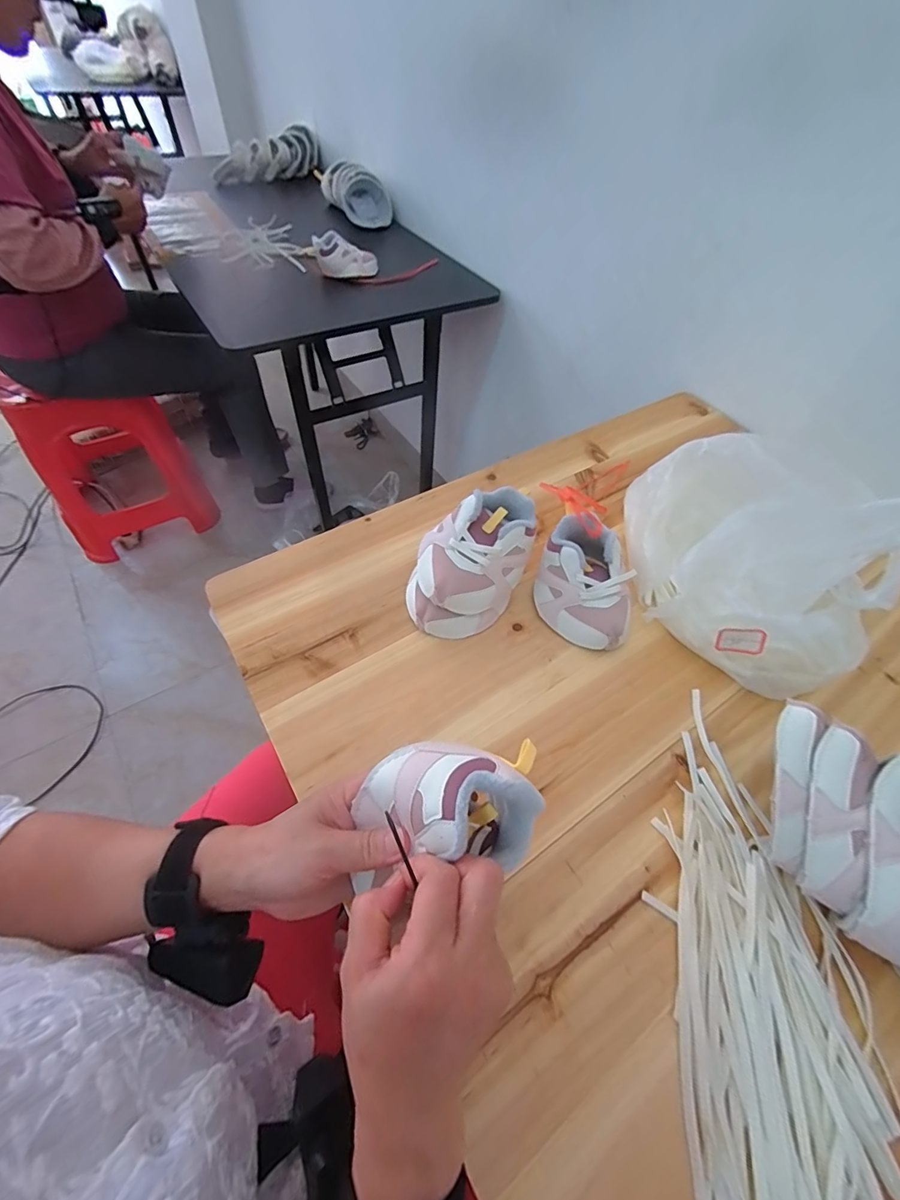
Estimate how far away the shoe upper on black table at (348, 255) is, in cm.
97.1
